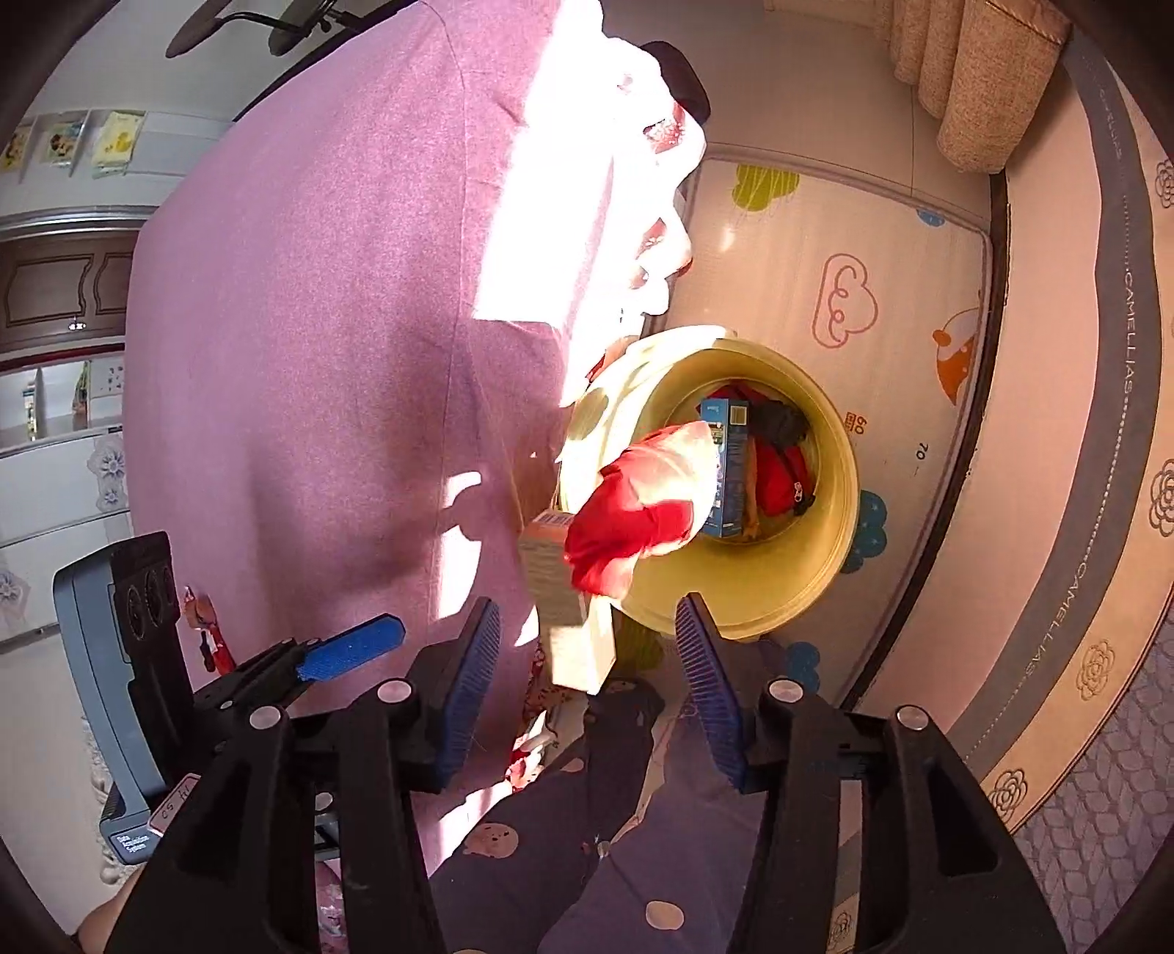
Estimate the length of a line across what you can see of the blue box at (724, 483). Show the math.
True span ≈ 17.9 cm
Opposite edges: (724, 398), (724, 537)
Span in pixels = 537 − 398 = 139 px
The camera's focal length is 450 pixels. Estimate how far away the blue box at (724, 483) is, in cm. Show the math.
Distance = focal length × true span ÷ span in pixels = 450 × 17.9 ÷ 139 = 57.9 cm
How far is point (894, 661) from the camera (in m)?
0.474
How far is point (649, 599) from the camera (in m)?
0.450
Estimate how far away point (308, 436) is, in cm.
23.3
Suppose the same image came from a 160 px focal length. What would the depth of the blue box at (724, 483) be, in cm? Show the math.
Distance = focal length × true span ÷ span in pixels = 160 × 17.9 ÷ 139 = 20.6 cm
